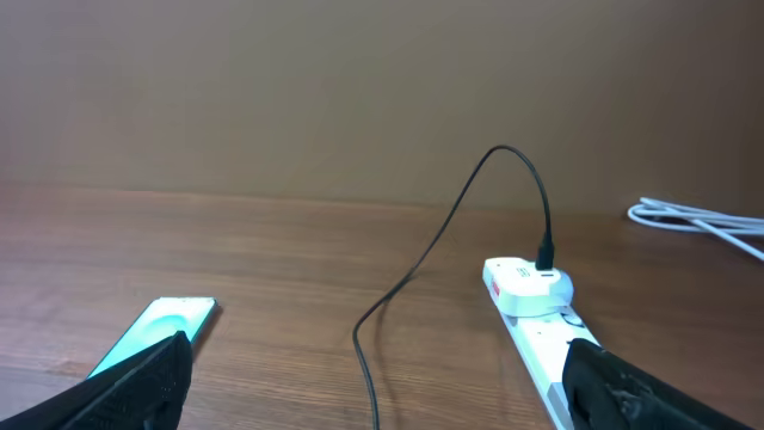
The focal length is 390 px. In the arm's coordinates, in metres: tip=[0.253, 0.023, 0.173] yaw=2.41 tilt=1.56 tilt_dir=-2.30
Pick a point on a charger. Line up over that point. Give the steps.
Charger: at (546, 253)
Where the gripper would land: below the image
Offset right in the image ~ 0.157 m
Offset up in the image ~ 0.241 m
Image right, in the arm's axes = (cos(yaw), sin(yaw)) = (cos(2.41), sin(2.41)) = (-0.744, 0.668)
Image up, in the arm's axes = (-sin(yaw), cos(yaw)) = (-0.668, -0.744)
Move = offset right * image right + offset up * image up = 0.157 * (-0.744, 0.668) + 0.241 * (-0.668, -0.744) = (-0.278, -0.074) m
Goal = tip + move = (0.253, 0.023) + (-0.278, -0.074) = (-0.025, -0.051) m
Length of the move = sqrt((-0.278)**2 + (-0.074)**2) = 0.288 m
Lined up already (within 0.02 m)? 0.288 >= 0.02, so no
